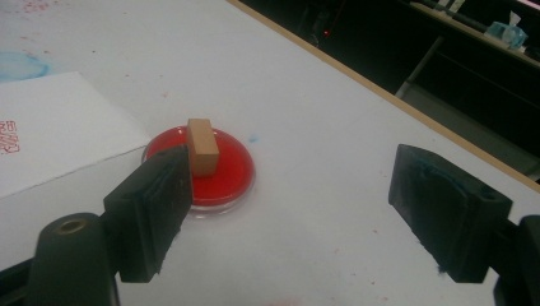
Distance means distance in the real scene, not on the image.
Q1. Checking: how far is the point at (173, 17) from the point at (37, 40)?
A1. ~19.0 centimeters.

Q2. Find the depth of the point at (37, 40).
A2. ~26.5 centimeters.

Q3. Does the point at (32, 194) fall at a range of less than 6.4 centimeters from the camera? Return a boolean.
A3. False

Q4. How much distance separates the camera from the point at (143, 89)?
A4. ~26.2 centimeters.

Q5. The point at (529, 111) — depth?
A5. ~129.6 centimeters.

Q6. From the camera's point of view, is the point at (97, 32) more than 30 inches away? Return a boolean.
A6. False

